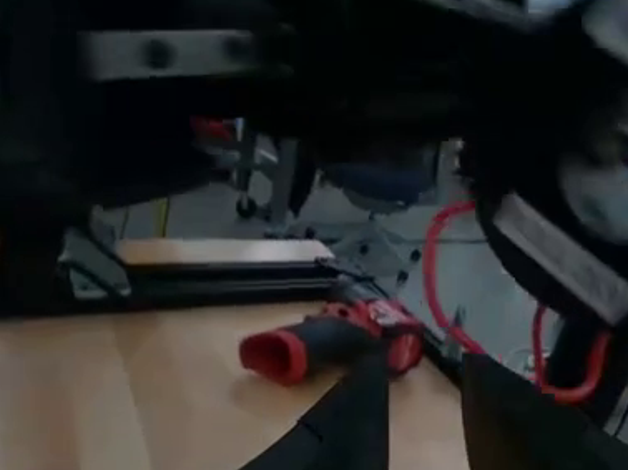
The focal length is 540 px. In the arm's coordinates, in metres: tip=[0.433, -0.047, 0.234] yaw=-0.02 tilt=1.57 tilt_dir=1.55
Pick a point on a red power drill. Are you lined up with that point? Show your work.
Red power drill: at (363, 323)
Spot straight below the gripper: below the picture
Gap right in the picture ≈ 0.009 m
Gap up in the picture ≈ 0.382 m
Picture right, in the arm's axes = (cos(yaw), sin(yaw)) = (cos(-0.02), sin(-0.02)) = (1.000, -0.020)
Picture up, in the arm's axes = (-sin(yaw), cos(yaw)) = (0.020, 1.000)
Move = gap right × picture right + gap up × picture up = 0.009 × (1.000, -0.020) + 0.382 × (0.020, 1.000) = (0.017, 0.382) m
New position = tip + move = (0.433, -0.047) + (0.017, 0.382) = (0.450, 0.335) m
Length of the move = √(0.017² + 0.382²) = 0.382 m
Lined up (within 0.02 m)? 0.382 ≥ 0.02, so no
